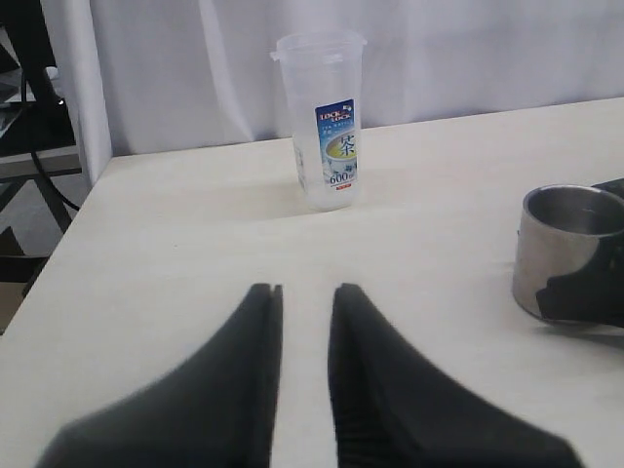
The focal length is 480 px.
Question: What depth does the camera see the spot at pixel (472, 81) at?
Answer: The depth is 26.4 in.

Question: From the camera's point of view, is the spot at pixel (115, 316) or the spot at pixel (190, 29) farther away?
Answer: the spot at pixel (190, 29)

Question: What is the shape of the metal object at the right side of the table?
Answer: Cylindrical

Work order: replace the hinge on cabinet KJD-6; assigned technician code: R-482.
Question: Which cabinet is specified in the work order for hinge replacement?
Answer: The work order specifies cabinet KJD-6.

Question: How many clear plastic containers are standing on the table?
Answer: There is one clear plastic container on the table.

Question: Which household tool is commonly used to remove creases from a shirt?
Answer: A clothes iron

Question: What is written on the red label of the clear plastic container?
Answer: The label is blue, not red.

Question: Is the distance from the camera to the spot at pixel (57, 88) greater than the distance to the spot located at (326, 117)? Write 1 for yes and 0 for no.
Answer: 1

